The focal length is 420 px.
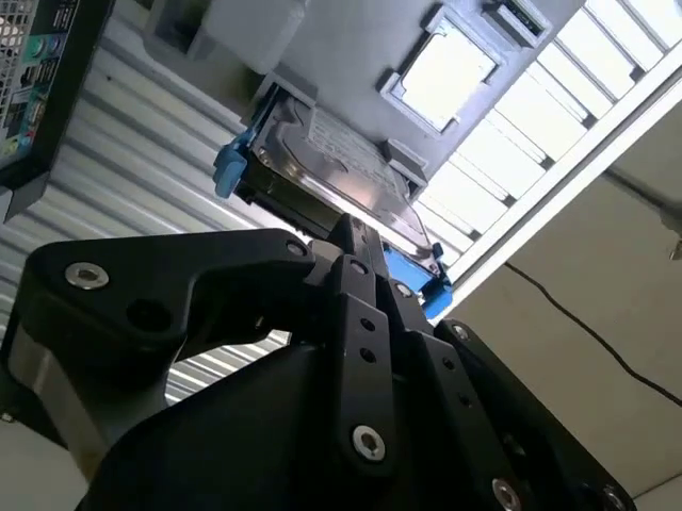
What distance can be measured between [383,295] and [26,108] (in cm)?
26.9

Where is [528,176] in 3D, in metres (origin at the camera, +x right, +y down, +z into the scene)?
(0.147, -0.062, 0.329)

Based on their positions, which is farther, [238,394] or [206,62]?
[206,62]

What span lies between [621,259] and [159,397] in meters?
0.803

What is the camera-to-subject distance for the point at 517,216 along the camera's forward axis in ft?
1.140

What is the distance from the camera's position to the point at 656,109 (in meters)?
0.299

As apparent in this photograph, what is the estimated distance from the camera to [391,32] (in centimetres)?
26.7

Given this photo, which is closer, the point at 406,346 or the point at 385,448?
the point at 385,448

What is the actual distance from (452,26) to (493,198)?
0.137 m

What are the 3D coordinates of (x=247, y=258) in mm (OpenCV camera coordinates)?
(-21, 1, 97)

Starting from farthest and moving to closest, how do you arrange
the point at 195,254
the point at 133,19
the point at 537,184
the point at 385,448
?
the point at 537,184 > the point at 133,19 > the point at 195,254 > the point at 385,448

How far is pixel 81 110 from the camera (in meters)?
0.298

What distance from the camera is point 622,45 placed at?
28.0cm

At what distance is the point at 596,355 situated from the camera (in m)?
0.796

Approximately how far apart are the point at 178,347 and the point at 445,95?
0.256 metres

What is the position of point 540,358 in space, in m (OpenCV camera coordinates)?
(0.384, 0.198, 0.802)

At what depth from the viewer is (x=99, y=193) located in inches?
13.07

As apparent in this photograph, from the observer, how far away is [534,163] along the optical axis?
324 millimetres

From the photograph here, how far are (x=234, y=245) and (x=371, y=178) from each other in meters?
0.135

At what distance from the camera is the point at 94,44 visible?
0.265 meters

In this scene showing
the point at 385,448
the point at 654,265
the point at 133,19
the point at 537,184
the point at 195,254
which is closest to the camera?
the point at 385,448

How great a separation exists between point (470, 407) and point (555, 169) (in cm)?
29.9

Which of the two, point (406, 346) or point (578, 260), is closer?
point (406, 346)
